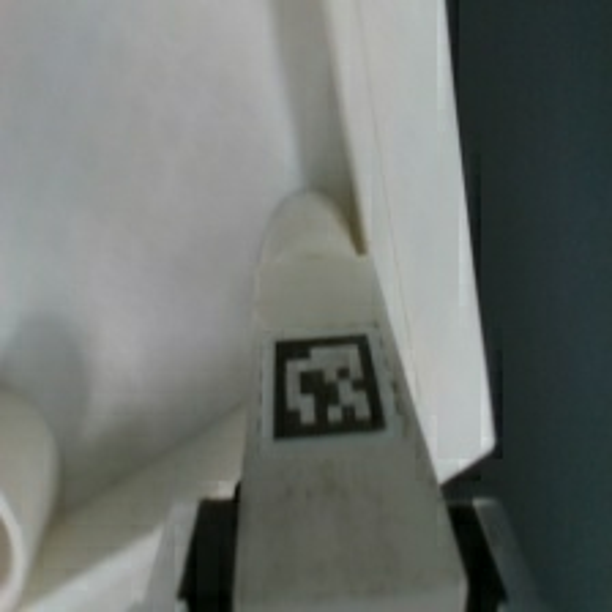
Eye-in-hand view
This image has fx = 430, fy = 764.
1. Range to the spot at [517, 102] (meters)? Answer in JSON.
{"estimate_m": 0.144}
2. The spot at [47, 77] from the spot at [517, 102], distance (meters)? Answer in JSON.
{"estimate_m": 0.149}
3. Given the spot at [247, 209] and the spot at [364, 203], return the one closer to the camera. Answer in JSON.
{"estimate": "spot at [364, 203]"}
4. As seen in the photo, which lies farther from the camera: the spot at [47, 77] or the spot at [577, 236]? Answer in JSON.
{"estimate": "spot at [577, 236]"}
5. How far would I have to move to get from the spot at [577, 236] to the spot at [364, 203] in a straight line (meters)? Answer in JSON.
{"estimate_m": 0.089}
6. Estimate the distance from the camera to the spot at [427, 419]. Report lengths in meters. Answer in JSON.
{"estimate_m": 0.137}
